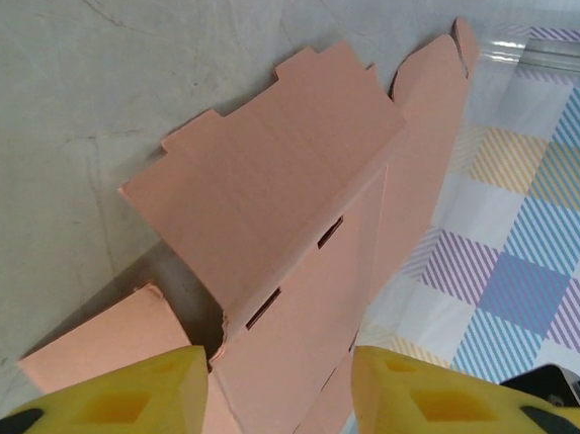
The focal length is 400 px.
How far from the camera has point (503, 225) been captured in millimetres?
585

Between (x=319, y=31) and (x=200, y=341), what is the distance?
11.6 cm

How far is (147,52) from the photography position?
85mm

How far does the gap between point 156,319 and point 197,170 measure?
0.043 m

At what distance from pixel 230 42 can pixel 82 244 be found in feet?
0.207

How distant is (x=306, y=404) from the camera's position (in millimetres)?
242

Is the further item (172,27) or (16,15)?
(172,27)

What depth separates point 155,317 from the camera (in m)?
0.109

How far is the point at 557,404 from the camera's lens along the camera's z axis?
0.224 metres

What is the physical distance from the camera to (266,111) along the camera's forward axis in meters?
0.118

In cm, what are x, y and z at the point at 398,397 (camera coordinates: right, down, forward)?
(1.8, 3.0, 6.7)

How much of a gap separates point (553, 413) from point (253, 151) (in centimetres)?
8.8

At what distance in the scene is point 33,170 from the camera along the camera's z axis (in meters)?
0.074

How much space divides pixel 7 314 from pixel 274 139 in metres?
0.080

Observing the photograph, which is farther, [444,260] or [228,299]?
[444,260]

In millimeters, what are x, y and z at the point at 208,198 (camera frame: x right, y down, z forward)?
(-22, -5, 104)

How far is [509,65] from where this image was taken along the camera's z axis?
19.63 inches

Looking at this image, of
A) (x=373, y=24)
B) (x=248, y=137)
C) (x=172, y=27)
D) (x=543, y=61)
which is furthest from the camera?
(x=543, y=61)

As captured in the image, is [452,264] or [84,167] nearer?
[84,167]

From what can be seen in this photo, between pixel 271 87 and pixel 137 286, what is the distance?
0.231 ft

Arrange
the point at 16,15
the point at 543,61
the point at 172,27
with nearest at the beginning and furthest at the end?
the point at 16,15
the point at 172,27
the point at 543,61

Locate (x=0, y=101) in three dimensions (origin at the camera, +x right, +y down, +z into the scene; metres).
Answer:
(-0.050, -0.020, 0.066)

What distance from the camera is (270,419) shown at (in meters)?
0.202
